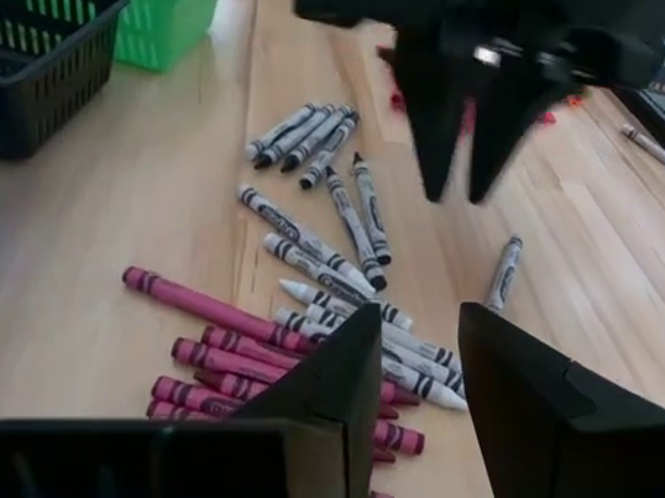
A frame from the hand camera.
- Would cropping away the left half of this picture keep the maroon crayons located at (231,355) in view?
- No
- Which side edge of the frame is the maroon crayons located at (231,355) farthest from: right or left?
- Right
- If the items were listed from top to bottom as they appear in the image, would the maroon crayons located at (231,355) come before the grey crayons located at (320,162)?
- No
